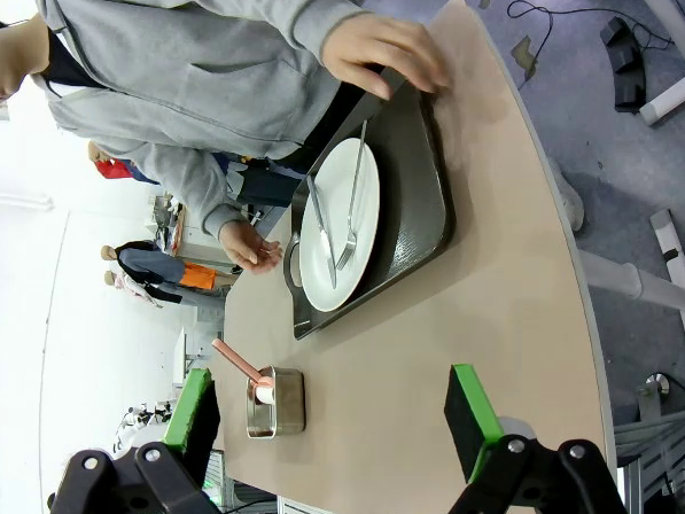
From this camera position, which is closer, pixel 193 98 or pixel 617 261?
pixel 193 98

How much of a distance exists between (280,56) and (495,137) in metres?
0.468

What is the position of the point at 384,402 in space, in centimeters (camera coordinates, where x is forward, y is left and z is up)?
(46.9, -5.0, -17.1)

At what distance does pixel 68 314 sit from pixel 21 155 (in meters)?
2.285

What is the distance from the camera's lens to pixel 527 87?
53.41 inches

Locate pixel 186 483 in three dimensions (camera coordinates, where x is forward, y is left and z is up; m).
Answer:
(0.078, 0.034, -0.050)

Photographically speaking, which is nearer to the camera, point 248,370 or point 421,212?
point 421,212

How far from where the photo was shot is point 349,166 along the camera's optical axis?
1.986 feet

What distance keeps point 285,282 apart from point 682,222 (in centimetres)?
100.8

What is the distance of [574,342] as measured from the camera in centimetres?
26.6

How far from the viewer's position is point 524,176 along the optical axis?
0.331m

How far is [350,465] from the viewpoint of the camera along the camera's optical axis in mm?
511

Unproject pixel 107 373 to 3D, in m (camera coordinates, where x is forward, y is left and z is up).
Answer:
(4.772, 3.130, -1.532)

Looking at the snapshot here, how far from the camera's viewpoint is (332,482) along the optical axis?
0.546 metres

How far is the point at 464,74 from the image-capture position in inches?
16.56

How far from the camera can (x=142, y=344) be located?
517.9 cm

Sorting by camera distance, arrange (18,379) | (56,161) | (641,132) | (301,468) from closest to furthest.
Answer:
1. (301,468)
2. (641,132)
3. (18,379)
4. (56,161)

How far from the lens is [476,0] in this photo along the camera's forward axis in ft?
5.396

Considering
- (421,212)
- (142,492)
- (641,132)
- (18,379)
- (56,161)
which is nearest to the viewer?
(142,492)

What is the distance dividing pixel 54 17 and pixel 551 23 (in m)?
1.543

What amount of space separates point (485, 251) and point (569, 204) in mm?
917

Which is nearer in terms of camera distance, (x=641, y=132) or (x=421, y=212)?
(x=421, y=212)

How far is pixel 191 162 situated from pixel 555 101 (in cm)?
117.6
